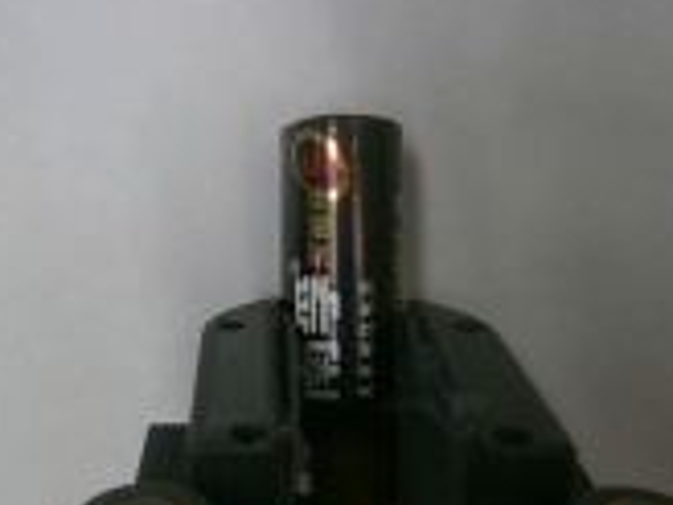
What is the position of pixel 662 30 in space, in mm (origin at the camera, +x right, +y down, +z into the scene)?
(41, -28, 120)

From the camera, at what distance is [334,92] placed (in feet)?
0.380

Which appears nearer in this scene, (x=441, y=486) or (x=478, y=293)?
(x=441, y=486)

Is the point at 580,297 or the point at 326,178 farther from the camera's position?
the point at 580,297

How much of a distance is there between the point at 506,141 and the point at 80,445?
0.218 ft

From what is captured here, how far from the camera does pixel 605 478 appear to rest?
4.55 inches

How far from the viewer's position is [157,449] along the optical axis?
0.270ft

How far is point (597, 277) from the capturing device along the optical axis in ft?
0.384

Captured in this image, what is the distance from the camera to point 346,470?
90mm

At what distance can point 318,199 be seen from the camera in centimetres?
9.0

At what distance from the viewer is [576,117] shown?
0.388ft

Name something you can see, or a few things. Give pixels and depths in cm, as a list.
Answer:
- small dark battery (342, 281): 9.0 cm

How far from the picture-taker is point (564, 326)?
116mm

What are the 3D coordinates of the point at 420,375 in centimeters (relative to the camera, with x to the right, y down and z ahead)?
(0.8, 1.2, 8.5)

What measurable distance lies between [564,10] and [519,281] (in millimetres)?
35

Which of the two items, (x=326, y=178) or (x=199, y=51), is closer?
(x=326, y=178)

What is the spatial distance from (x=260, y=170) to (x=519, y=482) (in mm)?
57
